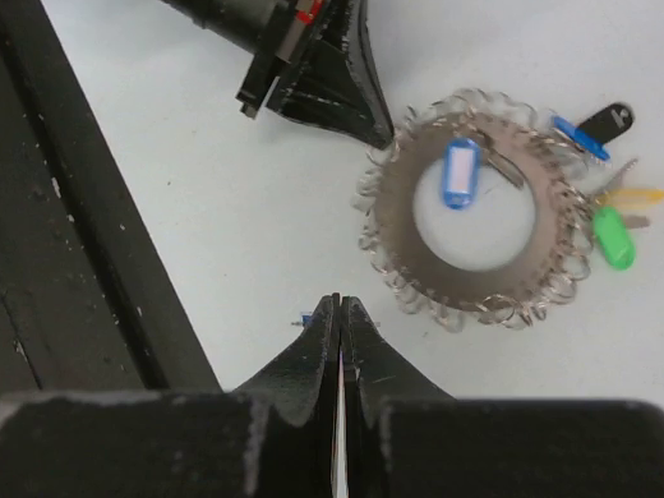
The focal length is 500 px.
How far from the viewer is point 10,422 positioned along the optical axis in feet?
0.112

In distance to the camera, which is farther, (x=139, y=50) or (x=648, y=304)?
(x=139, y=50)

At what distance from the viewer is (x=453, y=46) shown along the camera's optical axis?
13.97 inches

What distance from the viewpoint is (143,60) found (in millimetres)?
355

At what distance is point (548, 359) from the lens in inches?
12.69

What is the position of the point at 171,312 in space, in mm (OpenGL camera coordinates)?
(-105, -42, -331)

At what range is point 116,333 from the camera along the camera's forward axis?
0.322 metres

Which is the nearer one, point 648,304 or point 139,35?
point 648,304

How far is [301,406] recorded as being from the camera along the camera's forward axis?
0.070 metres

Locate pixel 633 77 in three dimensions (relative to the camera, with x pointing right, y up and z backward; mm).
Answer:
(219, 124, -352)

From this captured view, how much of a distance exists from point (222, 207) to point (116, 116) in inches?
3.94

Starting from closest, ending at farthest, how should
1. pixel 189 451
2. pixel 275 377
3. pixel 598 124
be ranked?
pixel 189 451 → pixel 275 377 → pixel 598 124

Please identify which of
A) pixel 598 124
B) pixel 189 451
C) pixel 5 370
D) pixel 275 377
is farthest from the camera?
pixel 598 124

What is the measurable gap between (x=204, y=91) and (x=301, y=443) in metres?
0.343

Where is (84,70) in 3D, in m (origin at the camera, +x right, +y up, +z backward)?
(-0.175, 0.126, -0.354)

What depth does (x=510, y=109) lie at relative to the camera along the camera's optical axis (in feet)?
1.140

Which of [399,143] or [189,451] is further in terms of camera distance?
[399,143]

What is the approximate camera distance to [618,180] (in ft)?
1.115

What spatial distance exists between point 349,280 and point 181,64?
0.193m

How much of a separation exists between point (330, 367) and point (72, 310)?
288mm

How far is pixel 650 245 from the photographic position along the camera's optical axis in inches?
13.13

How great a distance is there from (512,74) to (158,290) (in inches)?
11.31

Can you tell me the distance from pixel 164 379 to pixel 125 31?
24.6 cm
